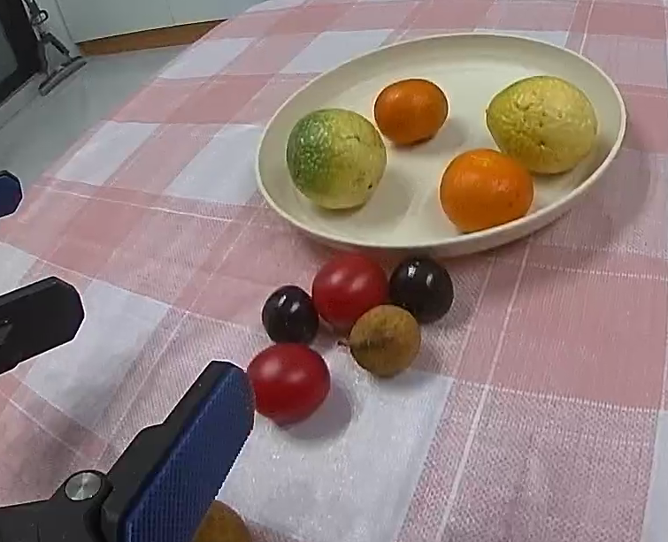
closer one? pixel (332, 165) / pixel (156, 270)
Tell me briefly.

It's pixel (332, 165).

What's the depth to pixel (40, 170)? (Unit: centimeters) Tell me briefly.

Depth: 156.7cm.

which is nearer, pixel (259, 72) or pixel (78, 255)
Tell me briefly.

Pixel (78, 255) is nearer.

